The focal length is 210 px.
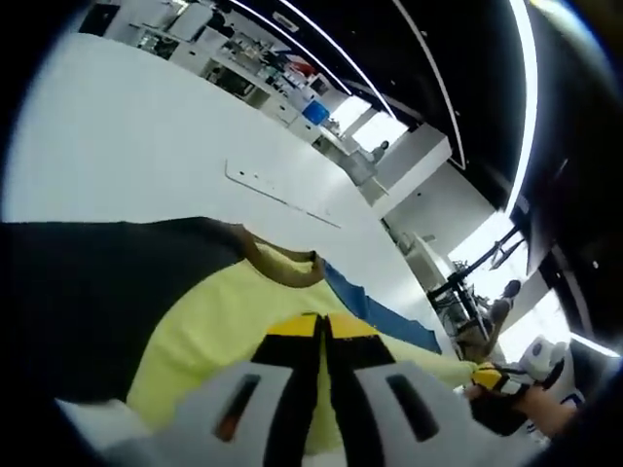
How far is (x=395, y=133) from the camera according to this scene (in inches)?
202.65

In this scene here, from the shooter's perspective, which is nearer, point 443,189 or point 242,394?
point 242,394

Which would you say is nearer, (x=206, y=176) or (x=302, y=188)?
(x=206, y=176)

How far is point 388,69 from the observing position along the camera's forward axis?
3.284 metres

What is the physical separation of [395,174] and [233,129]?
4203 mm

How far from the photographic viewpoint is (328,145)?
3108 mm

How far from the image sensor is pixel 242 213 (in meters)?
0.267

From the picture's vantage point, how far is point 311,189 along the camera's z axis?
0.530 metres

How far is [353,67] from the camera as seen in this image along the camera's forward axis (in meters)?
4.437

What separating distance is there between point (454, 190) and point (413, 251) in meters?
3.088

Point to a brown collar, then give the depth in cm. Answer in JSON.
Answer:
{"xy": [282, 264], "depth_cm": 24.2}

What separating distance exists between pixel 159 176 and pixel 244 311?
0.617ft

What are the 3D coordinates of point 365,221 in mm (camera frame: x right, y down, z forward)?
(162, -26, 731)

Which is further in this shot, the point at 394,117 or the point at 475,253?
the point at 394,117

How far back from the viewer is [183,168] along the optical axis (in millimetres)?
227

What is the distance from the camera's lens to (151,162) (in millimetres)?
184

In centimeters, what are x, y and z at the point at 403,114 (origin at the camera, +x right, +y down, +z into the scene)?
(231.4, -318.9, 476.5)

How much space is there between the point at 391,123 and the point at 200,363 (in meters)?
6.516
